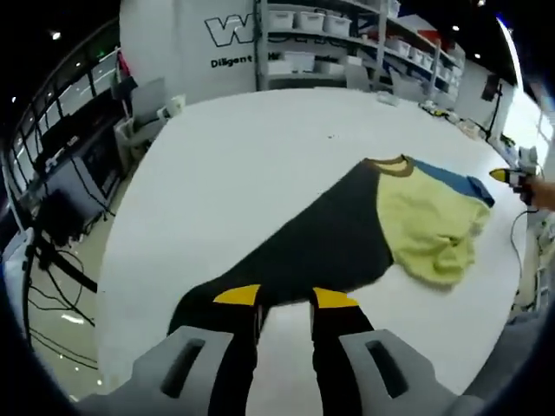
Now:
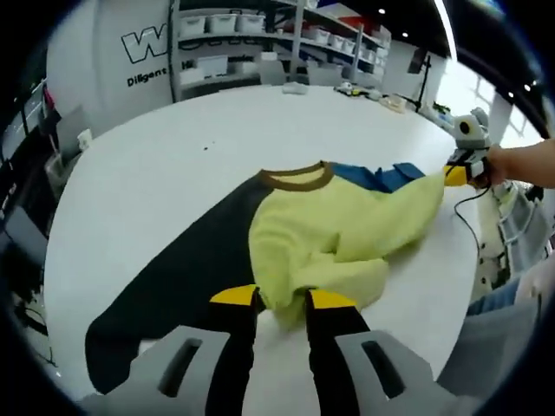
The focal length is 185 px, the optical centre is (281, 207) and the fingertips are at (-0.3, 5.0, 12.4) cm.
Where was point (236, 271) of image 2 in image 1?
[365, 241]
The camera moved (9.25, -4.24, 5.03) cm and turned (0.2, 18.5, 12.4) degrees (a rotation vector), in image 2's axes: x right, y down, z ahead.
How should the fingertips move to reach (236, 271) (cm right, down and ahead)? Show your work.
Same point in image 1: (365, 241)
Lens distortion: too large to triangulate
Depth by eye ~ 19.1 cm
Right of the camera ~ -5.0 cm
Down from the camera ~ 7.1 cm
From the fingertips = (right, down, depth) - fingertips = (-5.0, 7.1, 19.1) - (-0.3, 5.0, 12.4) = (-4.7, 2.1, 6.7) cm
Would closing now pinch that exact spot? no
